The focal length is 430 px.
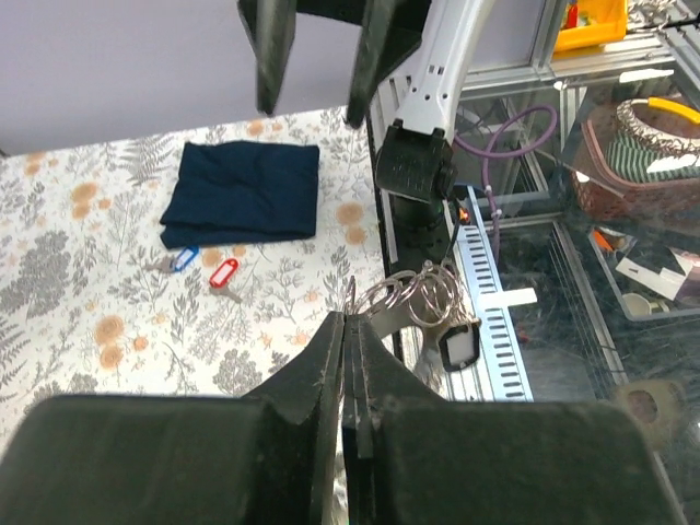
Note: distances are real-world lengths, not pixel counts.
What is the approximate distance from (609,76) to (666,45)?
116mm

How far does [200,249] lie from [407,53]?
503 mm

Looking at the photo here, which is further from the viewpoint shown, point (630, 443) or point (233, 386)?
point (233, 386)

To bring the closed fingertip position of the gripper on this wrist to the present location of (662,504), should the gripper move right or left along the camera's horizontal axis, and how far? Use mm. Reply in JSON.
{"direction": "right", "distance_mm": 25}

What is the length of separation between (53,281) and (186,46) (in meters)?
0.413

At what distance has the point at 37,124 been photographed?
0.768 meters

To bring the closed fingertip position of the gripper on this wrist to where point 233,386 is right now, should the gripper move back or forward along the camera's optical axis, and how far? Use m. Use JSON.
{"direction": "forward", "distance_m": 0.340}

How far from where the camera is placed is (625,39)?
73.4cm

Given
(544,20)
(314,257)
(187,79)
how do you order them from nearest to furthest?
(314,257), (544,20), (187,79)

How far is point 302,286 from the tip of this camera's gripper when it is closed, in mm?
405

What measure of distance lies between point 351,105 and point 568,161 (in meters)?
0.588

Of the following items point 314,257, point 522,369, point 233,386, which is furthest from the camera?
point 314,257

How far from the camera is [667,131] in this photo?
604mm

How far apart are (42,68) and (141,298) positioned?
0.442 metres

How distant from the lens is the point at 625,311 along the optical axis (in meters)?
0.479

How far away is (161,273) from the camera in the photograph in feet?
1.925

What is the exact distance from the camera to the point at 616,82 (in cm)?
68.4

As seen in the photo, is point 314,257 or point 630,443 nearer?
point 630,443

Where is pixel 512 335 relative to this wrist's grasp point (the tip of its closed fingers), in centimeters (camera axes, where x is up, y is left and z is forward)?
(-5.8, -18.5, 33.2)

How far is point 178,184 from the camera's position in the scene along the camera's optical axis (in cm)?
63.6

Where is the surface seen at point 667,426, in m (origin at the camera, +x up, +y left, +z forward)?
(-0.155, -0.310, 0.413)

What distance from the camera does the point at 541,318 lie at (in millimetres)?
487

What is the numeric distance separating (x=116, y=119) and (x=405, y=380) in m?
0.867

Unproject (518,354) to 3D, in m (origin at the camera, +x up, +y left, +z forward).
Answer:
(-0.096, -0.184, 0.468)

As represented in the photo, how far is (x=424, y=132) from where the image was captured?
44.7 centimetres

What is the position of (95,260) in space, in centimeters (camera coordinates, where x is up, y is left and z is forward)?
(1.1, 37.4, 61.3)

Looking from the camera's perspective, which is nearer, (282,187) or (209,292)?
(209,292)
